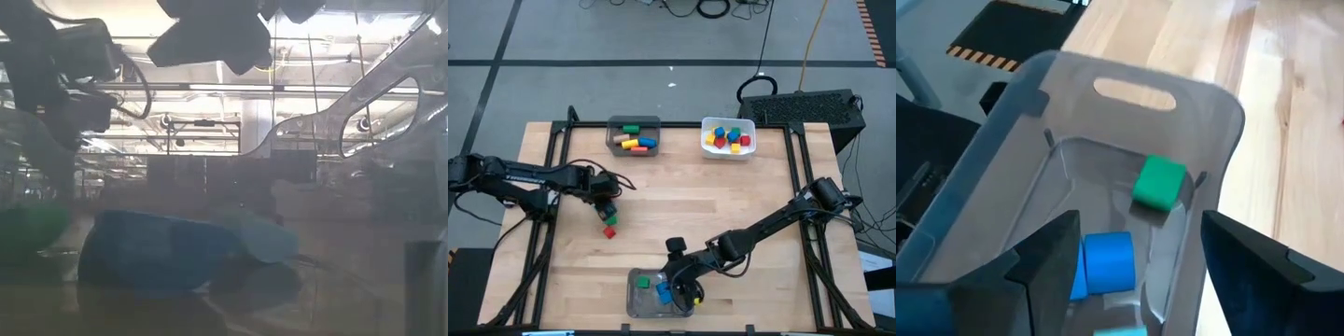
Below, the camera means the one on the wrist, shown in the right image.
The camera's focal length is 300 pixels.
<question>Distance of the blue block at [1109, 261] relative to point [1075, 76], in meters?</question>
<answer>0.122 meters</answer>
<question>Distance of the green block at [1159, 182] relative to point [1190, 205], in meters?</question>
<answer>0.036 meters</answer>
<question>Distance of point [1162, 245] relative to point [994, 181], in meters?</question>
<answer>0.136 meters</answer>
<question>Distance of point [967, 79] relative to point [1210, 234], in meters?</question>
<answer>1.471 meters</answer>
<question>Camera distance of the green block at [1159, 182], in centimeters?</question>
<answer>21.1 centimeters</answer>
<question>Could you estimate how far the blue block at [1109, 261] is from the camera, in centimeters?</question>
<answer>18.1 centimeters</answer>
